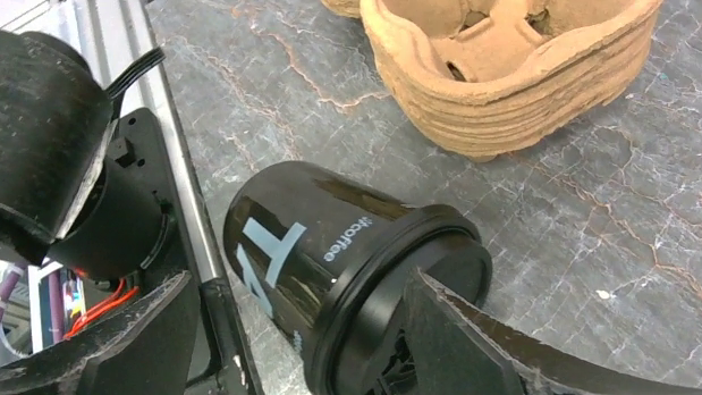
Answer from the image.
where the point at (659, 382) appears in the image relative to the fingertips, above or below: below
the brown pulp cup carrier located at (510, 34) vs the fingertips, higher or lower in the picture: higher
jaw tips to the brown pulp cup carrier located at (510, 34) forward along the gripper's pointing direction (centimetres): 14.1
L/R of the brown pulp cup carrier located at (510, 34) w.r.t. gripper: right
